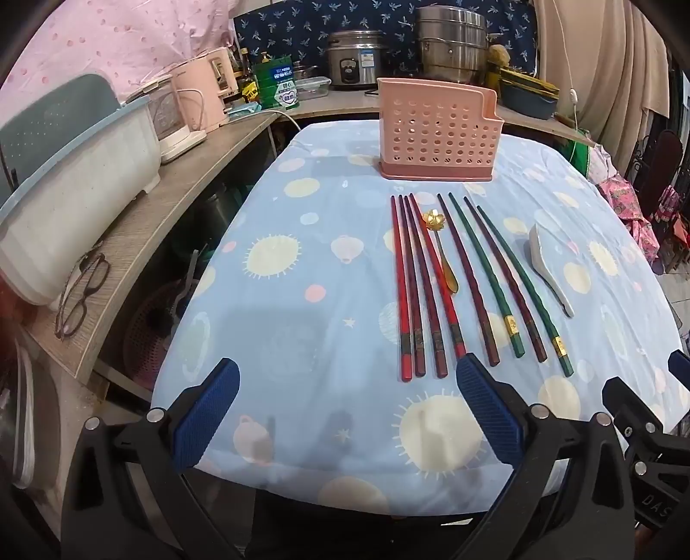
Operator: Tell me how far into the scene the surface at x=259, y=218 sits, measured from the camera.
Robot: 33.3 centimetres
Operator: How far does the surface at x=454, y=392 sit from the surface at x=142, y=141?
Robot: 55.7 centimetres
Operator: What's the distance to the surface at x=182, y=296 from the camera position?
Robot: 56.1 centimetres
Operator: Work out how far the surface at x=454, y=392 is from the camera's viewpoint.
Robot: 17.6 centimetres
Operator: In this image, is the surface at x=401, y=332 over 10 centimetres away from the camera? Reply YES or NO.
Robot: YES
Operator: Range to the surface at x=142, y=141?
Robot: 31.1 centimetres
